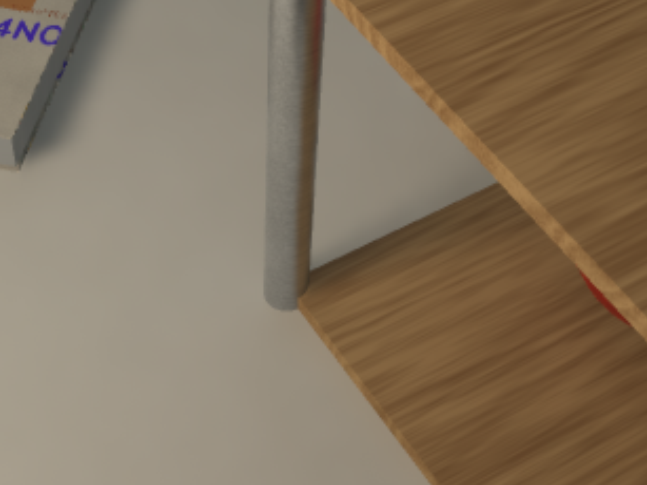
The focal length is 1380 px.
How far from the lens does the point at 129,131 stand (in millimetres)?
552

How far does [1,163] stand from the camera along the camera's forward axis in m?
0.537

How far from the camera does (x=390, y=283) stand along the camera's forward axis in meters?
0.502

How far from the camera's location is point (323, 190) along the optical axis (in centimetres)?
53.7

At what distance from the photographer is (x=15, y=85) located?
538 mm
